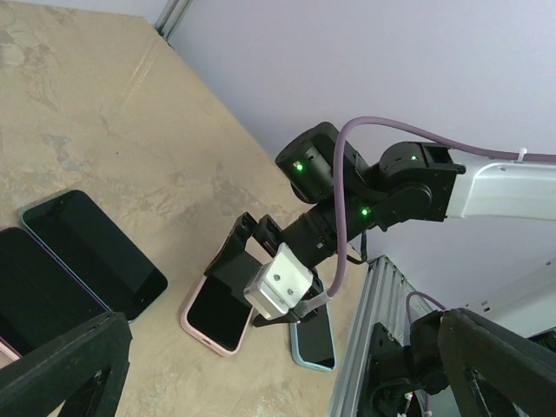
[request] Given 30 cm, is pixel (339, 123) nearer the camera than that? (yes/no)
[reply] No
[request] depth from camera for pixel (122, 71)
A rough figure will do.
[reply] About 55 cm
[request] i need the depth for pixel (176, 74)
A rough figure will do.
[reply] About 66 cm
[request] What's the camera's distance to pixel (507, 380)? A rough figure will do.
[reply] About 7 cm
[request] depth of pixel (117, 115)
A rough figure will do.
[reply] About 48 cm
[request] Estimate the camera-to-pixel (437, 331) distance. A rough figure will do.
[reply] About 47 cm
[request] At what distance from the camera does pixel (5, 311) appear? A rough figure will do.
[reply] About 26 cm
